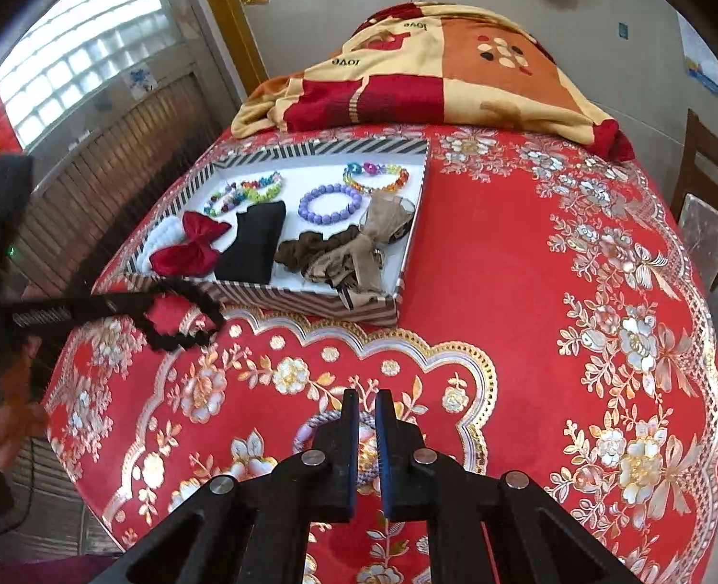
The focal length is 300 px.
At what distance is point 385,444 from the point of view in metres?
0.083

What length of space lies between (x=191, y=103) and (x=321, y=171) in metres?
0.567

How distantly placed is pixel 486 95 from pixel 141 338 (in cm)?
56.7

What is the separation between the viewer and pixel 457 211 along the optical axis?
0.902ft

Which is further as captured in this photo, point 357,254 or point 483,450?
point 357,254

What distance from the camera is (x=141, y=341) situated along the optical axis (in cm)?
25.7

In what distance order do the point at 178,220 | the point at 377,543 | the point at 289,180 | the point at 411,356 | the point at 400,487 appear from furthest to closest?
the point at 289,180 > the point at 178,220 > the point at 411,356 > the point at 377,543 > the point at 400,487

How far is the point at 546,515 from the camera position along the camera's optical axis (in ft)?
0.149

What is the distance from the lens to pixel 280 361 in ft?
0.696

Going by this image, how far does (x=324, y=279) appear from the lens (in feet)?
0.610

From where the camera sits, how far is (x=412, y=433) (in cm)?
8.8

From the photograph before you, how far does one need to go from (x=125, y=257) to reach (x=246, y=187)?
0.249m

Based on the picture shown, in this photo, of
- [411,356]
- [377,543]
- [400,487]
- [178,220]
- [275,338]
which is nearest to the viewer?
[400,487]

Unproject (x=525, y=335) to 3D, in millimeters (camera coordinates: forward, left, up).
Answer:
(188, -121, -29)

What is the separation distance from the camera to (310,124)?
44.8 cm

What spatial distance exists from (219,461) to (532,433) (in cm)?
21.8

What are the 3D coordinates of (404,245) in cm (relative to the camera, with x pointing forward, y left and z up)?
(25.2, -3.9, 4.0)

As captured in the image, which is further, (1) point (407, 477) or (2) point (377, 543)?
(2) point (377, 543)

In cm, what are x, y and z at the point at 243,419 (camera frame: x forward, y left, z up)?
(18.9, 8.5, -9.1)

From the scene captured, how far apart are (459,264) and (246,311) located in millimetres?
186

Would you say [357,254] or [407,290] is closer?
[357,254]

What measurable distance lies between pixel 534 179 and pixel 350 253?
0.849 ft

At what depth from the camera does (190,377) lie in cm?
21.9
